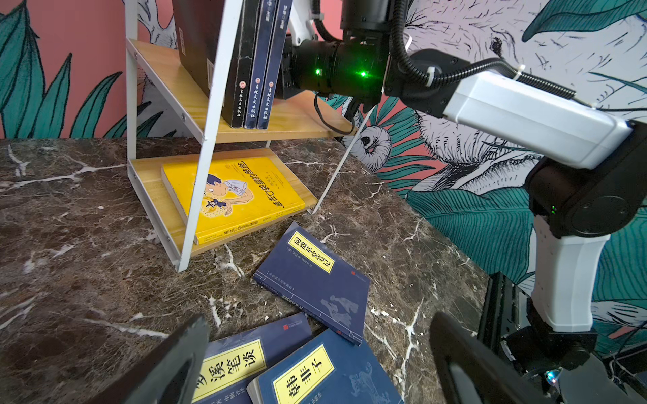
Does the hand show up to the left of the yellow book located at (250, 195) in the frame? Return a boolean.
false

so is the dark book located at (302, 271) within 600 mm of the fingertips in a straight line or what? Return a boolean.
true

Starting at the yellow book located at (250, 195) in the picture, would you move down or up to reach the dark book located at (302, 271)?
down

